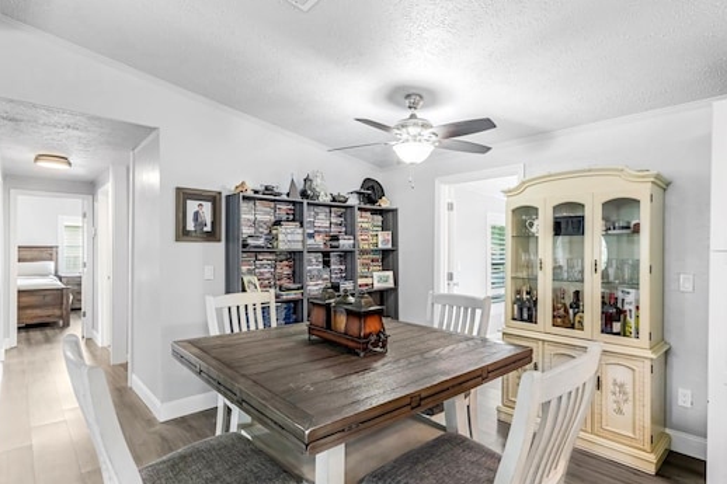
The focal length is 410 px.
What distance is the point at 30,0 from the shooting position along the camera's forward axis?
2425 mm

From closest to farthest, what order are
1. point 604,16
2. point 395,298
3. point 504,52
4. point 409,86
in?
point 604,16, point 504,52, point 409,86, point 395,298

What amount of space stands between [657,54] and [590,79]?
1.19 ft

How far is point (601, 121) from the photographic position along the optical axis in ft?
9.75

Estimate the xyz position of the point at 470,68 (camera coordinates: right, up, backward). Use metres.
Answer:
(0.65, 1.04, -2.47)

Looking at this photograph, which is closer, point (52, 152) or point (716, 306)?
point (716, 306)

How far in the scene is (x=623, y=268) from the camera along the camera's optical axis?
8.94 feet

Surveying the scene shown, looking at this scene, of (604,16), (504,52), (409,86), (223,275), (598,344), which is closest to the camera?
(598,344)

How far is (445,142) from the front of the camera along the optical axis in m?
2.62

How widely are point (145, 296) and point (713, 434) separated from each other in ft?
13.1

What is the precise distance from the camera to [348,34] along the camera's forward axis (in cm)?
232

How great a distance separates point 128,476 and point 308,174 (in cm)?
325

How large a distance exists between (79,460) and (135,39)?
270 cm

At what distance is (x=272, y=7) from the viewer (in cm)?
221

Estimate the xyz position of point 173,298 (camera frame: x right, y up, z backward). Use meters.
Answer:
(-1.51, -0.45, -3.26)

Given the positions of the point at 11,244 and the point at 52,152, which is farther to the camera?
the point at 11,244

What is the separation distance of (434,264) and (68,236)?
27.8 feet

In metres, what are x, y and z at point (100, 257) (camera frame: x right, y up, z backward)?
(-3.47, -0.21, -5.44)

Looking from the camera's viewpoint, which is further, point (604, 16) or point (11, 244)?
point (11, 244)

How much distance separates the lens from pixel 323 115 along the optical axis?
11.4ft

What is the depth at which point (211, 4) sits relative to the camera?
226 centimetres

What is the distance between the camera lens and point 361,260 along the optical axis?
14.4 ft

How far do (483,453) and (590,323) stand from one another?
1636mm
